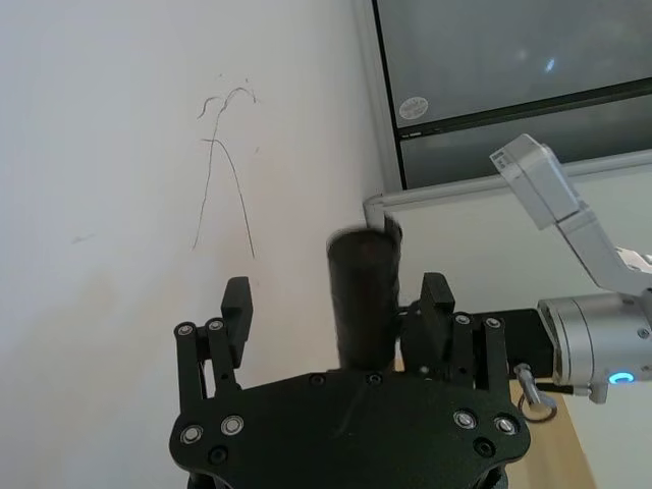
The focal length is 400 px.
<question>Say which is nearer to the lens: point [77, 71] or point [636, 428].</question>
<answer>point [77, 71]</answer>
<question>Which sits further from the lens, point [371, 117] or point [358, 97]?</question>
<answer>point [371, 117]</answer>
<question>Which is farther away in this picture, point [444, 92] or point [145, 356]?</question>
<answer>point [444, 92]</answer>
<question>What's the range from the camera to point [66, 439] (cm)? Just the number.</question>
<answer>17.3</answer>
<question>Give me the direct distance from point [358, 97] to point [66, 439]. (in cm) Just the number.</question>
<answer>84.1</answer>
